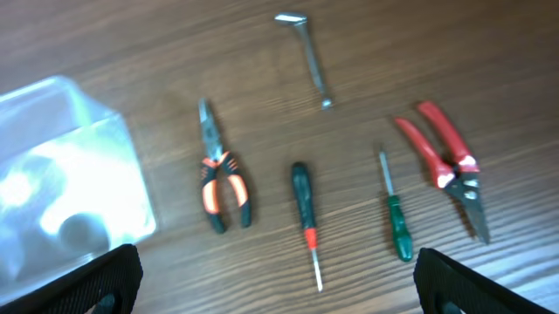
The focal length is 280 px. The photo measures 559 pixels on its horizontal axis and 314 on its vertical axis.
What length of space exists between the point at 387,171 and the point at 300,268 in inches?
6.04

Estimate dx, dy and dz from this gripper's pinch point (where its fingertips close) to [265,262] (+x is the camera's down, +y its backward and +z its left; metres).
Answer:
(0.090, -0.238, 0.013)

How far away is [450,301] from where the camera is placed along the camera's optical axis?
77 mm

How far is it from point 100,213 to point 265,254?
0.697 ft

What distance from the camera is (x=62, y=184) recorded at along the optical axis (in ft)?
1.18

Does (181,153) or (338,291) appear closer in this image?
(338,291)

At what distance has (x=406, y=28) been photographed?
0.35 m

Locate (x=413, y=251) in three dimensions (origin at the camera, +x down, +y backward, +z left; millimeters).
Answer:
(110, -323, -157)

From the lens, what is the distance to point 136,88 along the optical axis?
0.37 m

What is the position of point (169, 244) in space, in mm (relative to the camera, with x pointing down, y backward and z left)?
(107, -342, 130)

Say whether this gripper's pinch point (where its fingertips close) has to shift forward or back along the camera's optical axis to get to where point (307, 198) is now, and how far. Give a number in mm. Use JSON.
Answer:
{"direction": "forward", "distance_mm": 226}

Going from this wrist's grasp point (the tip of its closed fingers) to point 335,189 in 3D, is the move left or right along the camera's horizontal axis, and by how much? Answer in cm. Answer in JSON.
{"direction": "right", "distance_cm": 7.0}

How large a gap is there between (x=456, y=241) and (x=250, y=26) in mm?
361

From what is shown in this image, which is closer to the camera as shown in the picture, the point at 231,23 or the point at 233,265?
the point at 233,265

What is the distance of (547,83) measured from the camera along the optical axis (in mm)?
334

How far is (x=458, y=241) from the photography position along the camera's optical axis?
0.32 m

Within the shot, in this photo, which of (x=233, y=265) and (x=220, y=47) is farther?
(x=220, y=47)

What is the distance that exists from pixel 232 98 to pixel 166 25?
13.7 centimetres

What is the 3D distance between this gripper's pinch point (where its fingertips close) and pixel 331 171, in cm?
25.4

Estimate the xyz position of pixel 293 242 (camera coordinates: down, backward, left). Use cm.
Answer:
(10.1, -33.3, -2.0)

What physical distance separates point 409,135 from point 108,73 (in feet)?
1.27

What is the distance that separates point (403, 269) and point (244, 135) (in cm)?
24.3

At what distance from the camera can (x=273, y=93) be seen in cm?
35.4

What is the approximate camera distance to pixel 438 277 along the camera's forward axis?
0.266ft

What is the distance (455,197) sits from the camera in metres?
0.33
